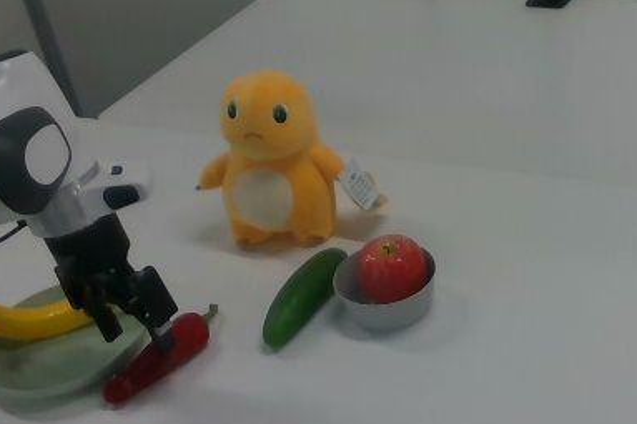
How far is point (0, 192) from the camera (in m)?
0.868
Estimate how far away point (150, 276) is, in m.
1.034
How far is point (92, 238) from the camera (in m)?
1.014
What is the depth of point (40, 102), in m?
0.945
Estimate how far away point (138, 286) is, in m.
1.022
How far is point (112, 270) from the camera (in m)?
1.037
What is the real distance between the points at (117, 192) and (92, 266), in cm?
8.6
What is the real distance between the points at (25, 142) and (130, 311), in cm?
24.0
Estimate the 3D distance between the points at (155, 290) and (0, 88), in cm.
25.3
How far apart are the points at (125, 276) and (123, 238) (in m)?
0.041
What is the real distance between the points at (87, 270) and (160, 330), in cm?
10.0
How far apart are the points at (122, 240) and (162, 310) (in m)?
0.083
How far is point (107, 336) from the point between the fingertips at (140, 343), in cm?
4.5
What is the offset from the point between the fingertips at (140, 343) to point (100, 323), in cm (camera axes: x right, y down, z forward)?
-4.7, -2.1, 0.8
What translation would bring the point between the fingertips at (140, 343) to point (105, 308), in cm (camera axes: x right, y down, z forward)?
-4.3, -3.7, 1.3
